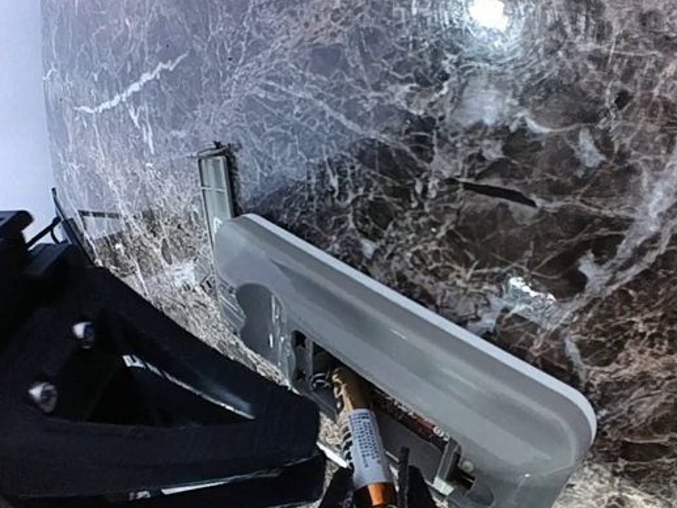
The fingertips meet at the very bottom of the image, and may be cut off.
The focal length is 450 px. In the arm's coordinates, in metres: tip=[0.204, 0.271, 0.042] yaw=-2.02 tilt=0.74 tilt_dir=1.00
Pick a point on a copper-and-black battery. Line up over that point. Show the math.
Copper-and-black battery: pixel (375, 495)
Where the gripper would land: (376, 484)
Gap right in the picture: about 0.003 m
Gap up in the picture: about 0.003 m
Picture right, in the arm's axes = (cos(yaw), sin(yaw)) = (cos(-2.02), sin(-2.02)) = (-0.434, -0.901)
Picture up, in the arm's axes = (-sin(yaw), cos(yaw)) = (0.901, -0.434)
Move = gap right * picture right + gap up * picture up = 0.003 * (-0.434, -0.901) + 0.003 * (0.901, -0.434) = (0.001, -0.004) m
New position = tip + move = (0.204, 0.271) + (0.001, -0.004) = (0.205, 0.267) m
Distance to move = sqrt(0.001^2 + (-0.004)^2) = 0.004 m
Lined up before moving (within 0.02 m)? 0.004 < 0.02, so yes
